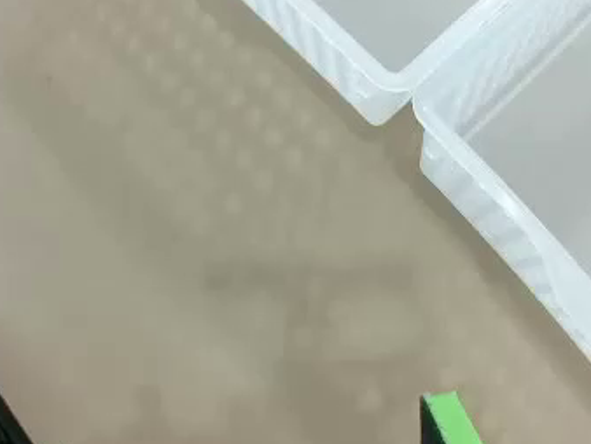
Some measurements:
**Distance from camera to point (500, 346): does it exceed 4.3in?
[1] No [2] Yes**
2

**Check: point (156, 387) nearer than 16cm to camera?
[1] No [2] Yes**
1

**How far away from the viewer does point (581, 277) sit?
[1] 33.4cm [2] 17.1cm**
2

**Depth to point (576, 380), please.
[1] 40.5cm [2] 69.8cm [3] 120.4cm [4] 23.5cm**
4

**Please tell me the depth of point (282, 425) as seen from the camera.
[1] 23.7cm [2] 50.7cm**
1

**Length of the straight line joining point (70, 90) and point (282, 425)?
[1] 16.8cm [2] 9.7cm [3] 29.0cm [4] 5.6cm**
1

